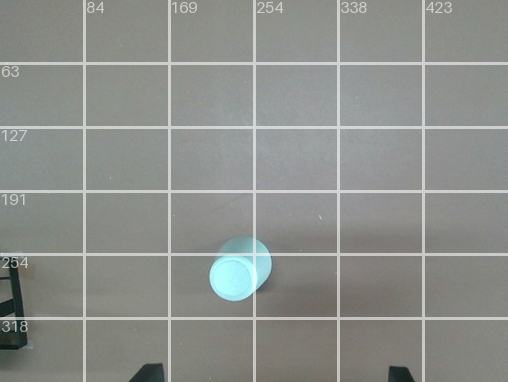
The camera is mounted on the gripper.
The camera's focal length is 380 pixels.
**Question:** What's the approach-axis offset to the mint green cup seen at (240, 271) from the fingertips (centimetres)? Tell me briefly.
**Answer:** 27.2 cm or so.

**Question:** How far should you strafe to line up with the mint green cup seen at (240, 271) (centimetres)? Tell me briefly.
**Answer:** Close to 6.2 cm left.

